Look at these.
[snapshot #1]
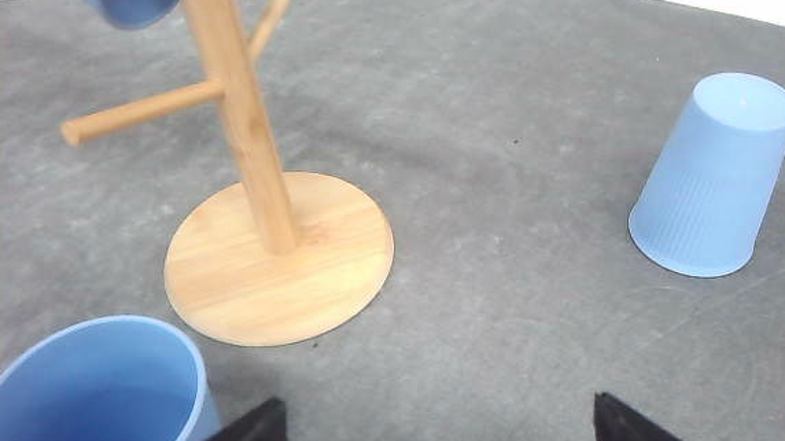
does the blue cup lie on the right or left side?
right

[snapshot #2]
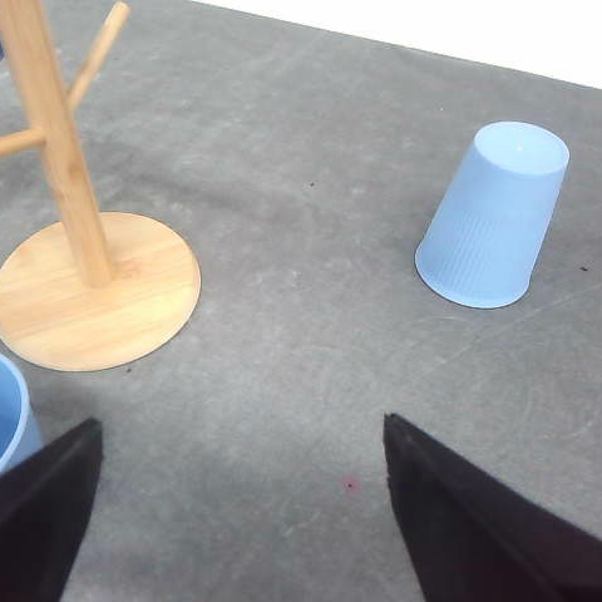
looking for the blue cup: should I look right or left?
right

